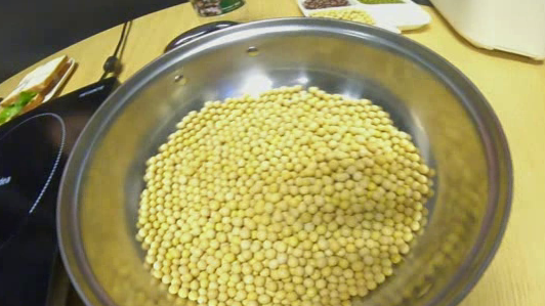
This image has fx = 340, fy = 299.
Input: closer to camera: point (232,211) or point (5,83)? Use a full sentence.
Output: Of point (232,211) and point (5,83), the one in front from the camera's view is point (232,211).
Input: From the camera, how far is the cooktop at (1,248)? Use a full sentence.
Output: Looking through the camera, the cooktop at (1,248) is about 178 millimetres away.
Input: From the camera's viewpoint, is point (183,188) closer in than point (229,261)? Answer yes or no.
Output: No.
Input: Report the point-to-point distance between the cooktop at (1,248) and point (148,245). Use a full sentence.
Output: Measured point to point, the cooktop at (1,248) and point (148,245) are 136 millimetres apart.
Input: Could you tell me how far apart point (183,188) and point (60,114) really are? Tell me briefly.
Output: Going straight from point (183,188) to point (60,114) covers 187 millimetres.
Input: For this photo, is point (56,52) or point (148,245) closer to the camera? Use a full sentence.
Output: Point (56,52) and point (148,245) differ in depth, and the closer of them is point (148,245).
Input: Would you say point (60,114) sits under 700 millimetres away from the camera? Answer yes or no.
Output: Yes.
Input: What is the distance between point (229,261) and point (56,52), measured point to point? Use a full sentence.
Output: Measured in 3D, the distance from point (229,261) to point (56,52) is 694 millimetres.
